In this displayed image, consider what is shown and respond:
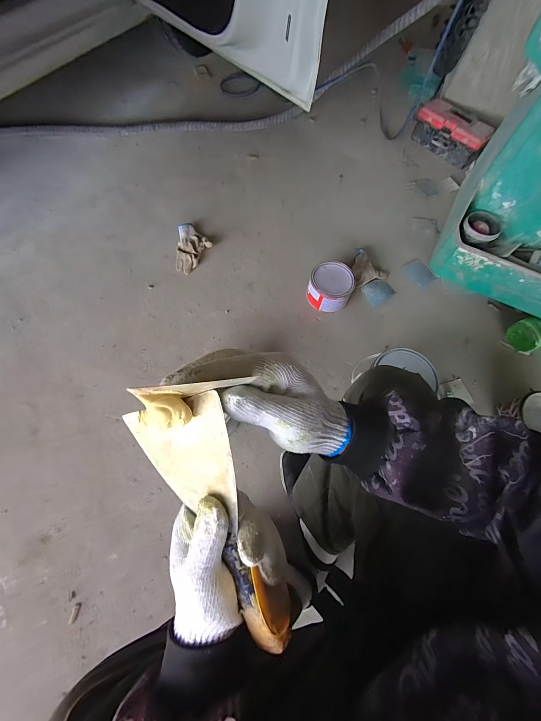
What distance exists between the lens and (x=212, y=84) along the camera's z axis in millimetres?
1436

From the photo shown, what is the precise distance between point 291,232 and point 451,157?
0.805 meters

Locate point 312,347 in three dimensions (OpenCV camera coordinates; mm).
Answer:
(123, -38, 866)

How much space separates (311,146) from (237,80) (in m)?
0.546

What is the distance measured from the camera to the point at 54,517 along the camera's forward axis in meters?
0.669

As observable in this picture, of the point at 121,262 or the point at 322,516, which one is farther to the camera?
the point at 121,262

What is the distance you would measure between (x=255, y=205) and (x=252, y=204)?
12 millimetres

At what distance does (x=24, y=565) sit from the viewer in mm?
618

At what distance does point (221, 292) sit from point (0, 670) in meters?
0.950

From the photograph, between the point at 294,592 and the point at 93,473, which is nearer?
the point at 294,592

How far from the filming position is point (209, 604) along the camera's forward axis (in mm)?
225

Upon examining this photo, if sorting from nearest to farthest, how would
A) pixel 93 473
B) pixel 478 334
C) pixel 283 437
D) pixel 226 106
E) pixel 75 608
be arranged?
1. pixel 283 437
2. pixel 75 608
3. pixel 93 473
4. pixel 478 334
5. pixel 226 106

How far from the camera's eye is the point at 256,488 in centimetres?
72.2

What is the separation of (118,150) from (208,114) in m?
0.464

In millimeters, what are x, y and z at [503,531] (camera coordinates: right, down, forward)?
(201, 148, 255)

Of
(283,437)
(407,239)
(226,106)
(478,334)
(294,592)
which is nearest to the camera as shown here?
(283,437)

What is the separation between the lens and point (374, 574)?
0.384 m

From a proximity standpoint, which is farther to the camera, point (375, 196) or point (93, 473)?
point (375, 196)

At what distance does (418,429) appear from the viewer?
0.261 m

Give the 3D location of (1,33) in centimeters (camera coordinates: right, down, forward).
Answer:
(-87.3, -106.2, 95.9)

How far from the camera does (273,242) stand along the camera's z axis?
1049 millimetres

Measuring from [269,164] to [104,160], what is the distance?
0.644 metres

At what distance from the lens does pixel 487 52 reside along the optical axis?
43.52 inches
